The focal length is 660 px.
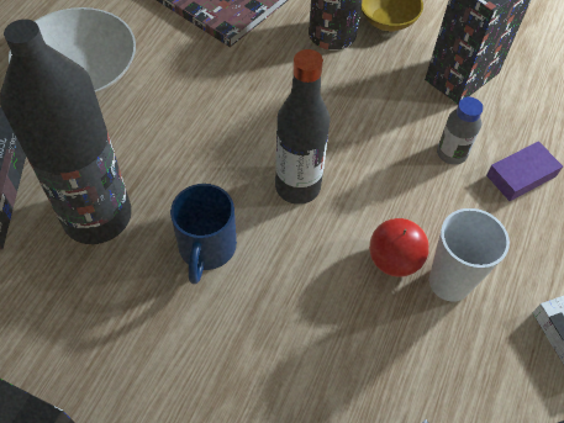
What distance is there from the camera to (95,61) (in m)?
0.958

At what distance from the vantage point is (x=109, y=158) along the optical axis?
71.1 centimetres

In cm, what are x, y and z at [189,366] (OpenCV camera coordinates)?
(-10.2, 17.1, 73.1)

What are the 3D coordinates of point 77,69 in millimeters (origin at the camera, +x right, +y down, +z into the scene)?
(-196, -136, 621)

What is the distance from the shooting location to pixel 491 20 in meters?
0.801

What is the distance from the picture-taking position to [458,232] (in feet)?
2.448

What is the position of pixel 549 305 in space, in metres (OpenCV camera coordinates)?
(0.301, 0.105, 0.750)

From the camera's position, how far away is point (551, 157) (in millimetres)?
862

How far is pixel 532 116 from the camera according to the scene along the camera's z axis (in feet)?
3.044

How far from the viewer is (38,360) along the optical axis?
0.730 meters

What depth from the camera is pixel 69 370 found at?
726mm

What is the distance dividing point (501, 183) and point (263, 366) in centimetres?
38.6

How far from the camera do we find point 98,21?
38.29 inches
